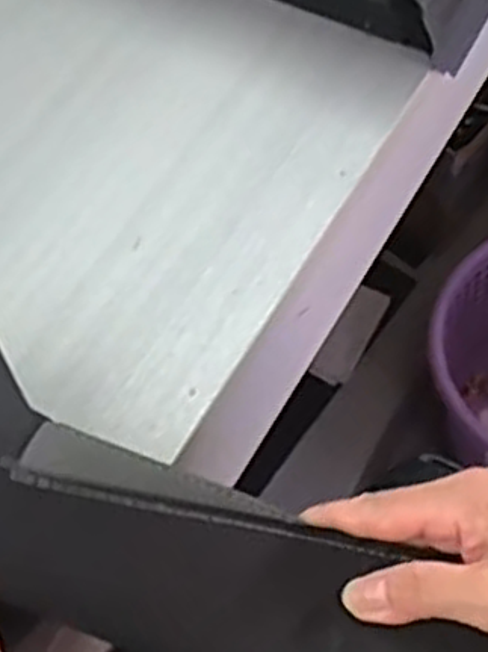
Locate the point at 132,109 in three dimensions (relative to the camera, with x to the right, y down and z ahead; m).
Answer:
(-0.063, -0.124, 0.592)

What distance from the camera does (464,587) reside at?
371mm

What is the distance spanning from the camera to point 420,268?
1.113 meters

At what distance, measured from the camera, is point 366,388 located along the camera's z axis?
106.0cm

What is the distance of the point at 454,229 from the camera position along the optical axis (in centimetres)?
107.5

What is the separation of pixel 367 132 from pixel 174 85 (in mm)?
120

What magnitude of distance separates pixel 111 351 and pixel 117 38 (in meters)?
0.215

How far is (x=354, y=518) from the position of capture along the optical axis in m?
0.402

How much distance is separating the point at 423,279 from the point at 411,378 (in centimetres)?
11.5

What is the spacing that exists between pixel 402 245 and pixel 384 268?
0.039 m

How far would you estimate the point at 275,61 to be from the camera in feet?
1.947

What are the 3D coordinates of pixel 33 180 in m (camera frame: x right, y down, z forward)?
(-0.114, -0.080, 0.574)

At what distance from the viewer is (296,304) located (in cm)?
55.3

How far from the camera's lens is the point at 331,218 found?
1.768ft

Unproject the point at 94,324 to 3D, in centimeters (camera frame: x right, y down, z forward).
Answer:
(-7.4, 0.0, 51.8)

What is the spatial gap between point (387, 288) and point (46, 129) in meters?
0.565

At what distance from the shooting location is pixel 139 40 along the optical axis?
2.019 ft

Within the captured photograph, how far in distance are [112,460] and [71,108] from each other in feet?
0.823
